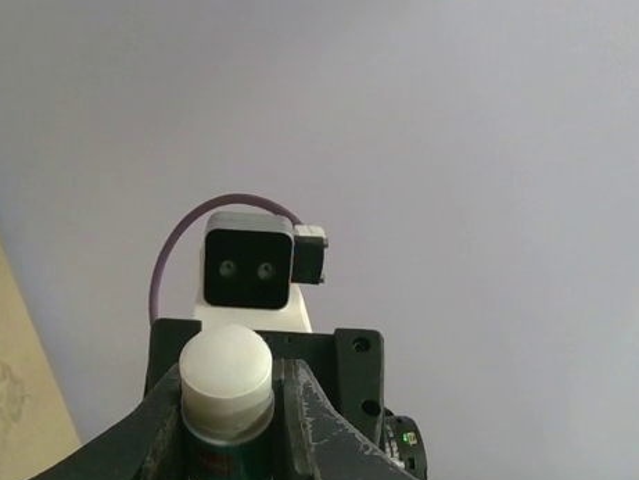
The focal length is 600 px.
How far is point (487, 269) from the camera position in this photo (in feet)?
2.515

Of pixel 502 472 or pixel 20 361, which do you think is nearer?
pixel 20 361

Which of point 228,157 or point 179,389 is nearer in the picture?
point 179,389

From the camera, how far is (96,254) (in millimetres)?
769

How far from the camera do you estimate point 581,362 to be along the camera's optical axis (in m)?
0.781

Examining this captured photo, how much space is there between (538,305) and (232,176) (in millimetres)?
421

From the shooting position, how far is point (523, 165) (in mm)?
748

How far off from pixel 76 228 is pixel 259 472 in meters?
0.716

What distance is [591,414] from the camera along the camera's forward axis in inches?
31.14

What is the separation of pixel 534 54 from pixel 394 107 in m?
0.172

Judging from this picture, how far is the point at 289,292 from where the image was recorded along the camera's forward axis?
0.963 ft

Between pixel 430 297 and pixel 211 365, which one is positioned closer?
pixel 211 365

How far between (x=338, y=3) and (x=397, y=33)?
0.258 ft

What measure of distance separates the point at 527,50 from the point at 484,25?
2.30 inches

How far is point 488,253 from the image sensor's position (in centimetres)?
76.4

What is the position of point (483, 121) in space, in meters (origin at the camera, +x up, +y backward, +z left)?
(0.142, -0.742, -0.195)

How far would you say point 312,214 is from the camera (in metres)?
0.762

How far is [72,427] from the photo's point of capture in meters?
0.763

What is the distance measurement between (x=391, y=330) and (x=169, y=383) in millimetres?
681

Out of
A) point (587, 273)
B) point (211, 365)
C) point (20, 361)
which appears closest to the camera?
point (211, 365)

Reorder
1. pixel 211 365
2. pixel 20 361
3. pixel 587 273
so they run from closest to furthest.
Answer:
1. pixel 211 365
2. pixel 20 361
3. pixel 587 273

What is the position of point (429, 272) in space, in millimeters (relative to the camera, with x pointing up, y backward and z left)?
(-42, -769, -137)

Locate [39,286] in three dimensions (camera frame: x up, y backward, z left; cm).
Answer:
(-6.2, -77.3, 37.8)
